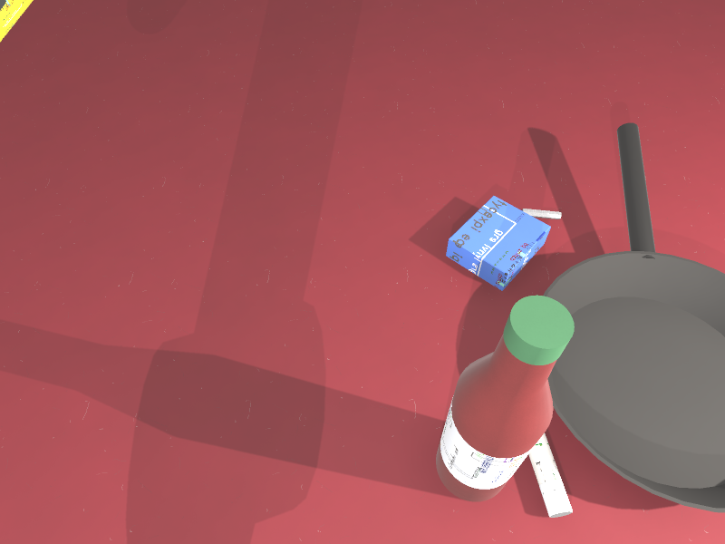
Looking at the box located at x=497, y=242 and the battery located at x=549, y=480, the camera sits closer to the battery.
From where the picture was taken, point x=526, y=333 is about 241 millimetres away.
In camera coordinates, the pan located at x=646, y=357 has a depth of 480 millimetres.
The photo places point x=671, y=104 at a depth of 715 millimetres.
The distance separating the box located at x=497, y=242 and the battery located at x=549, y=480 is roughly 236 millimetres.
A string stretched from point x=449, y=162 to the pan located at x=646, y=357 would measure 322 millimetres.
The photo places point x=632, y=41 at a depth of 816 millimetres.
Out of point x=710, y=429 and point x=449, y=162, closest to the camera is point x=710, y=429.
